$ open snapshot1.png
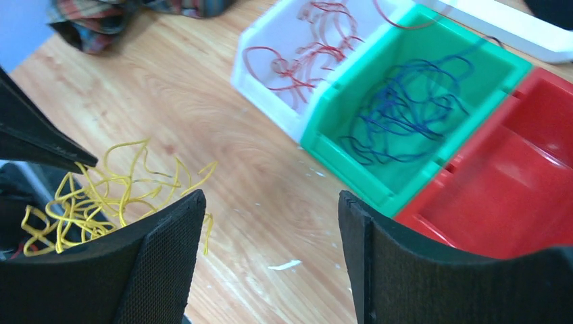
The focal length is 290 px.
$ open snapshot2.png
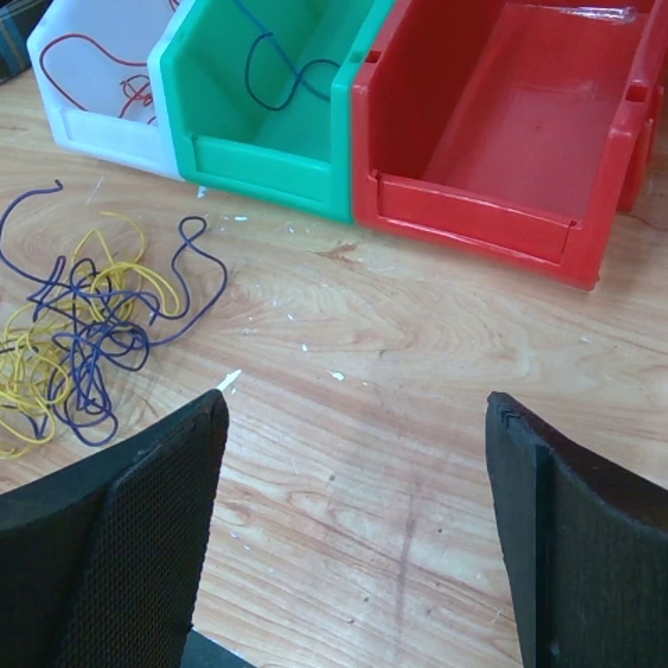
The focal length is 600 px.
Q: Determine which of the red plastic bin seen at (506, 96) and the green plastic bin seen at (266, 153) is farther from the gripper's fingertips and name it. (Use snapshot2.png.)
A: The red plastic bin.
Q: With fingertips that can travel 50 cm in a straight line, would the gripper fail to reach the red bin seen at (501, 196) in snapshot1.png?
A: No.
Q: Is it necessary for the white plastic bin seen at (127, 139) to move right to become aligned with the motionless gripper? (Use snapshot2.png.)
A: Yes.
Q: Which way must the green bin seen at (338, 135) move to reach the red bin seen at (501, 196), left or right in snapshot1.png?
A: Right.
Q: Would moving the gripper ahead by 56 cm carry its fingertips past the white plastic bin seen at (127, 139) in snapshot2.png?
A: Yes.
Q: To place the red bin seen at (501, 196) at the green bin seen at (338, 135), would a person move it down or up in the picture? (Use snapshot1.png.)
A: Up.
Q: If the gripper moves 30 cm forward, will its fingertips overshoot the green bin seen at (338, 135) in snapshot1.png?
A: Yes.
